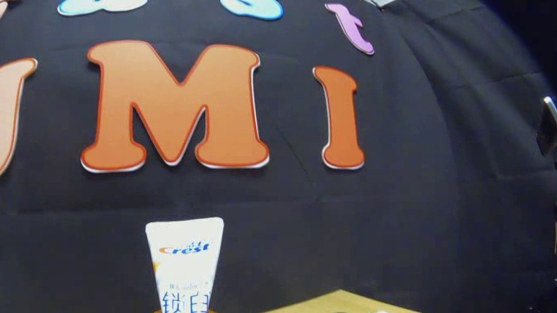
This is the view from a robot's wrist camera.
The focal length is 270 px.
more remote of the spot at pixel (349,263) and the toothpaste at pixel (184,292): spot at pixel (349,263)
nearer of the spot at pixel (378,72) and the spot at pixel (373,288): spot at pixel (373,288)
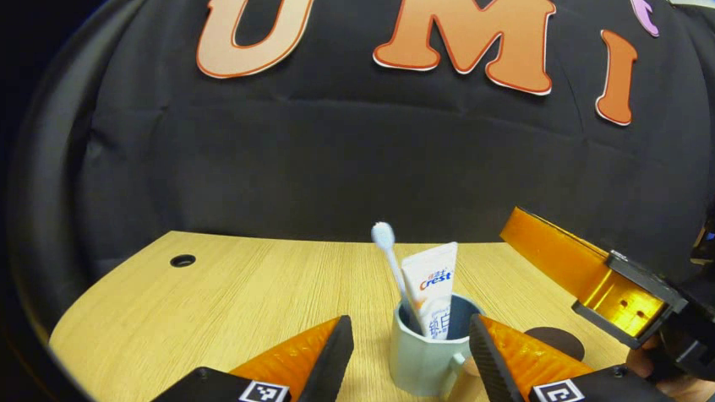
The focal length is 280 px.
more remote of the wooden desk at pixel (252,301) and the spot at pixel (479,334): wooden desk at pixel (252,301)
nearer of the spot at pixel (464,92) and the toothpaste tube at pixel (433,294): toothpaste tube at pixel (433,294)
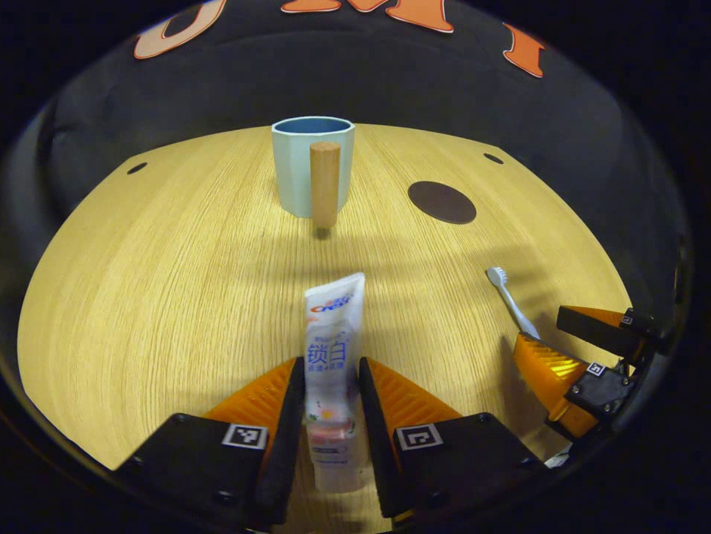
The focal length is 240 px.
more remote of the spot at pixel (423,163) and the spot at pixel (209,368): spot at pixel (423,163)
nearer of the spot at pixel (428,441) and the spot at pixel (220,323): spot at pixel (428,441)
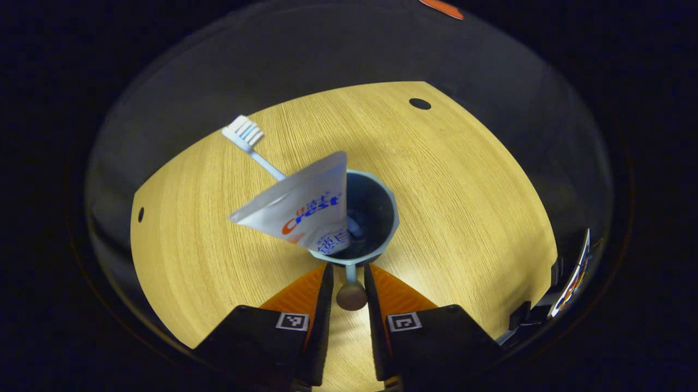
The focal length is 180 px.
more remote of the spot at pixel (233,110) and the spot at pixel (470,243): spot at pixel (233,110)
nearer of the spot at pixel (334,123) and the spot at pixel (405,238): spot at pixel (405,238)
